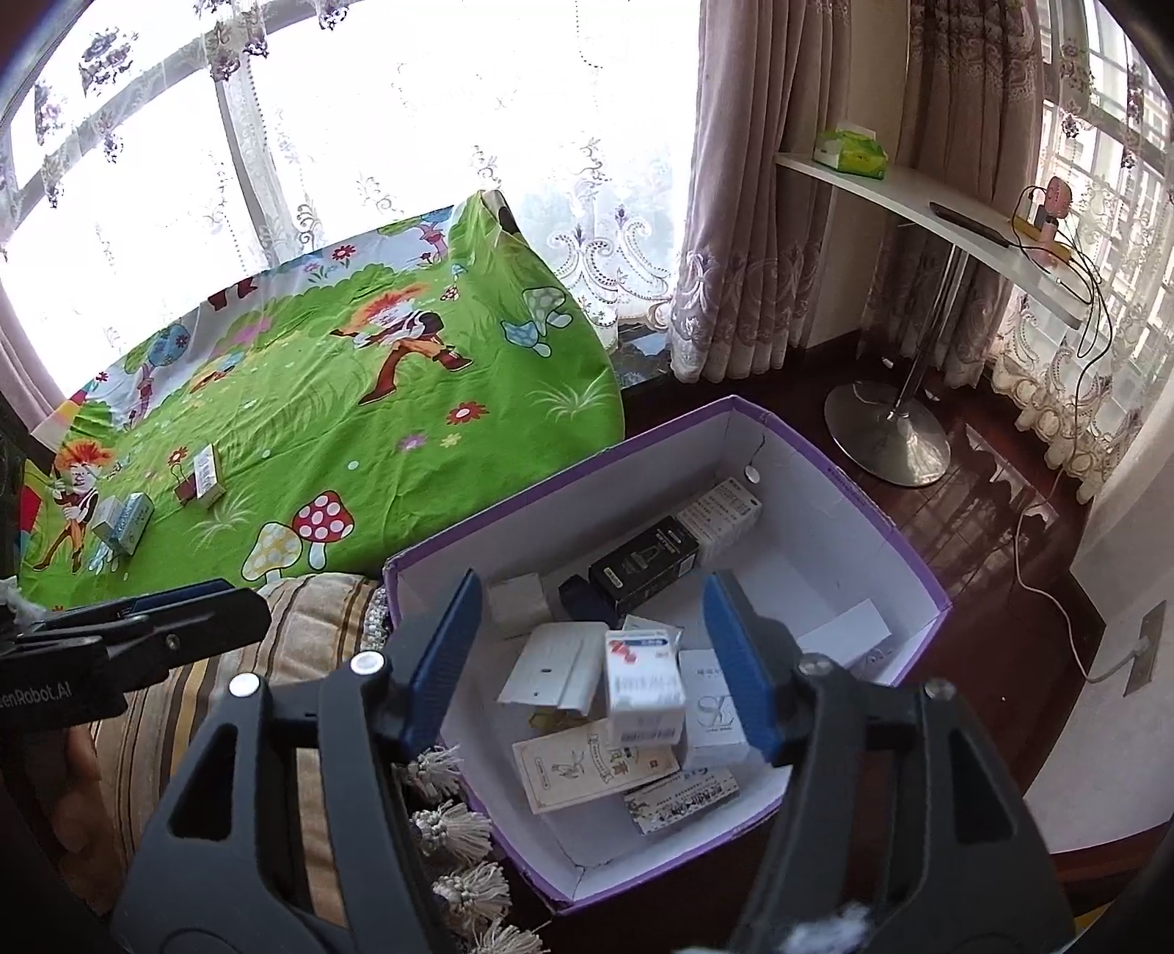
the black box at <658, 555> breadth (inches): 2
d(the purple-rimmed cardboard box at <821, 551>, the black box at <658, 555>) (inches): 5
